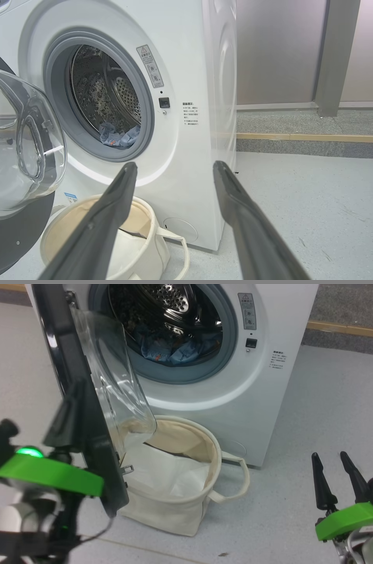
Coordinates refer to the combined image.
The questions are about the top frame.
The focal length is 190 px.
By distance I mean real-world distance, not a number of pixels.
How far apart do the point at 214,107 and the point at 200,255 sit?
0.464 metres

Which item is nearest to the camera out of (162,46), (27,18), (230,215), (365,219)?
(230,215)

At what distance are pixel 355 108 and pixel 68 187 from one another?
1485 mm

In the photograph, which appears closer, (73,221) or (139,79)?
(139,79)

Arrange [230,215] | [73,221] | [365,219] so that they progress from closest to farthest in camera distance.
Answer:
[230,215], [73,221], [365,219]

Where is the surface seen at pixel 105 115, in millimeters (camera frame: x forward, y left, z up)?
(643, 282, 85)

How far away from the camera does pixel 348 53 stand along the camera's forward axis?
37.00 inches

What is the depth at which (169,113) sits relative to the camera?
0.416 meters

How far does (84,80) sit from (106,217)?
0.623 meters

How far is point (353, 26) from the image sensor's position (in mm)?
883

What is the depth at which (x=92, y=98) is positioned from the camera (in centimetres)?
60.9

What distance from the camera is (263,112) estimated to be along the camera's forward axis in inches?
47.21

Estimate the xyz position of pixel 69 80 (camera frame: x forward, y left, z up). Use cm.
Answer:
(53.5, 34.2, 17.4)

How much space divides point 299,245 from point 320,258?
0.058m

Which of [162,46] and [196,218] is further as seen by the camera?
[196,218]

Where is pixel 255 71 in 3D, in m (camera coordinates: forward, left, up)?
(1.138, -0.407, 0.406)

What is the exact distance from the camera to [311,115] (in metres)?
1.100

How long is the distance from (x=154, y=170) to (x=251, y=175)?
0.557 meters

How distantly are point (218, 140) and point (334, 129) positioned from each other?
0.805 metres

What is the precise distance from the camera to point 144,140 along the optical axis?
0.475 m

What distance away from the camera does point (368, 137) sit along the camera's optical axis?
873 mm

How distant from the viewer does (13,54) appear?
0.454m
